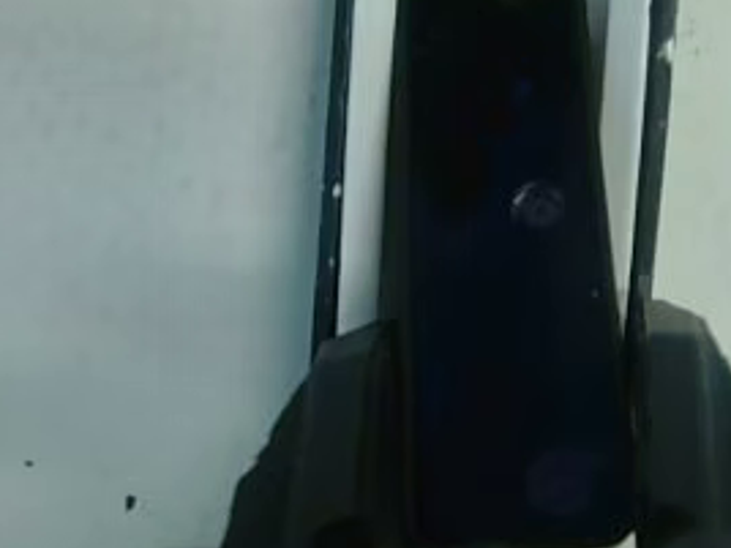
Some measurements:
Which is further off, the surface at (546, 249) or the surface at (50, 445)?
surface at (50, 445)

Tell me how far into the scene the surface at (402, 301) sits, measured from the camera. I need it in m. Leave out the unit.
0.110

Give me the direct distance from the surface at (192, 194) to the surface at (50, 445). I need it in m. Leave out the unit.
0.048

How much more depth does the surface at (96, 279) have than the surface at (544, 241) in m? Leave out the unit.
0.040

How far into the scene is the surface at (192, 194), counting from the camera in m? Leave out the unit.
0.146

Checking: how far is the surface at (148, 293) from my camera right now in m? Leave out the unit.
0.145

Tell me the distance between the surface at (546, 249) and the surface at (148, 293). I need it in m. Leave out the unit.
0.072

